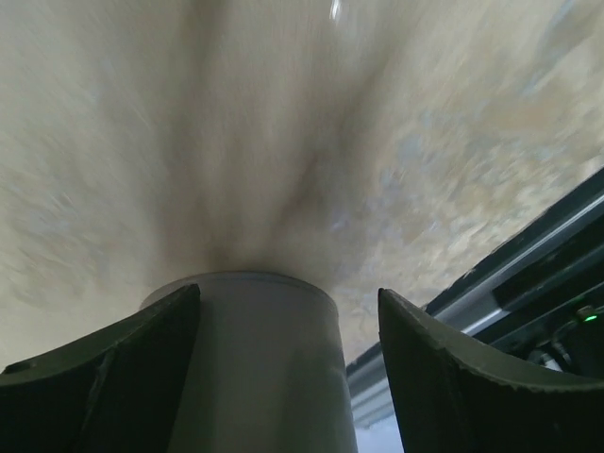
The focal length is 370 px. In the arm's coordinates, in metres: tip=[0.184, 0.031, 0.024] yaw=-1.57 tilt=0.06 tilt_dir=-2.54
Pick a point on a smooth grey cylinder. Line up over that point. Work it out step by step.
Smooth grey cylinder: at (255, 368)
Where the gripper would land: (287, 290)
Error right in the image ≈ -0.012 m
Error up in the image ≈ -0.003 m
Image right, in the arm's axes = (cos(yaw), sin(yaw)) = (cos(-1.57), sin(-1.57)) = (0.001, -1.000)
Image up, in the arm's axes = (-sin(yaw), cos(yaw)) = (1.000, 0.001)
Move = error right × image right + error up × image up = -0.012 × (0.001, -1.000) + (-0.003) × (1.000, 0.001) = (-0.003, 0.012) m
New position = tip + move = (0.184, 0.031) + (-0.003, 0.012) = (0.181, 0.043) m
Distance to move = √((-0.003)² + 0.012²) = 0.012 m
Already lined up (within 0.02 m)? 0.012 < 0.02, so yes
